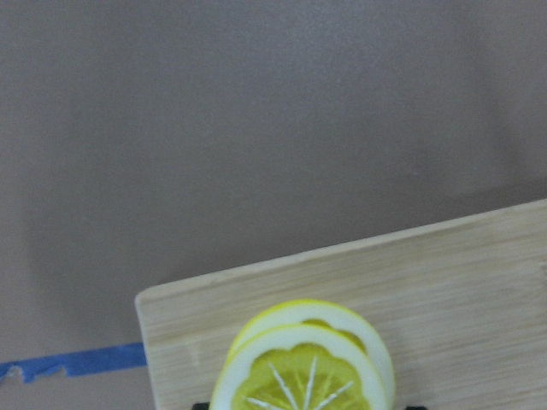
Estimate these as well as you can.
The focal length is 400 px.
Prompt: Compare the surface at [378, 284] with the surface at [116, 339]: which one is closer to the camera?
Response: The surface at [378, 284], I think.

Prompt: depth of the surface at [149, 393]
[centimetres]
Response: Looks like 16.5 cm.

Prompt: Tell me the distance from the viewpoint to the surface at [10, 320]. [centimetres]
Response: The surface at [10, 320] sits about 16.9 cm away.

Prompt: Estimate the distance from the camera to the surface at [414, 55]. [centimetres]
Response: Approximately 16.6 cm.

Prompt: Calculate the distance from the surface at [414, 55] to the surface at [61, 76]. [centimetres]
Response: Around 15.2 cm, point to point.

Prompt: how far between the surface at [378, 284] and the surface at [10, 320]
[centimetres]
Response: It comes to 15.4 cm.

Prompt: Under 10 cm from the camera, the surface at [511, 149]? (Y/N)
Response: N

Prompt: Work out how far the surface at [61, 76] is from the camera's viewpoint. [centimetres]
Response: 17.2 cm from the camera.

